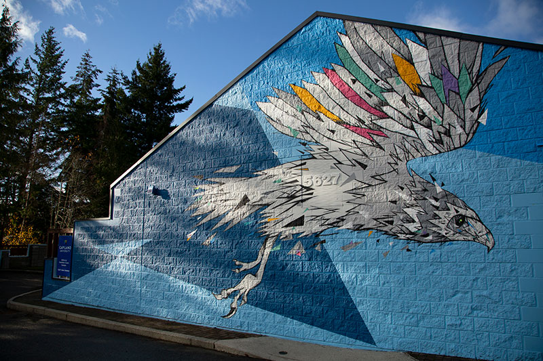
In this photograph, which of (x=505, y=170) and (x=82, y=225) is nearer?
(x=505, y=170)

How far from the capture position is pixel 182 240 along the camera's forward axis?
27.5 feet

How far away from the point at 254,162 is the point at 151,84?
2659 cm

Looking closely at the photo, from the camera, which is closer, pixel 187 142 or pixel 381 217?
pixel 381 217

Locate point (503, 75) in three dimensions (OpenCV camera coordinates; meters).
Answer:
(3.94, -1.79, 5.59)

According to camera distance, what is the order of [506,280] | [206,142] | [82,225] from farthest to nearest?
1. [82,225]
2. [206,142]
3. [506,280]

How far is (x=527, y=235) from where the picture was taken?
5.13 m

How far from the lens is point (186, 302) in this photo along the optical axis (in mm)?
8055

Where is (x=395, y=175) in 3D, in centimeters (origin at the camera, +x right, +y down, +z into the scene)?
(230, -10, 611)

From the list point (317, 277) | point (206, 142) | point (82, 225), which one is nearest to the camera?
point (317, 277)

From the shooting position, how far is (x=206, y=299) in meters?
7.75

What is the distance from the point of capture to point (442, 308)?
5.49m

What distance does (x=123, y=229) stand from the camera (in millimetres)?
9547

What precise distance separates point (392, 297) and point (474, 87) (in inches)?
156

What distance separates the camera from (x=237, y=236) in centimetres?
757

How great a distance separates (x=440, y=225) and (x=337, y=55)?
3930 millimetres

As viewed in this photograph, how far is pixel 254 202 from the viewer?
24.5ft

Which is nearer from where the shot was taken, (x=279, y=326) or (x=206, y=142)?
(x=279, y=326)

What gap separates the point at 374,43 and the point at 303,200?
3.45 meters

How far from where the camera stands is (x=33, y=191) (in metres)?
26.3

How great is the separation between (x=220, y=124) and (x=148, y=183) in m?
2.83

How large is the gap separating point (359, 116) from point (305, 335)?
445 cm

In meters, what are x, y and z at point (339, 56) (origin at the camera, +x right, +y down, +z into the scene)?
(1.41, -2.59, 6.87)
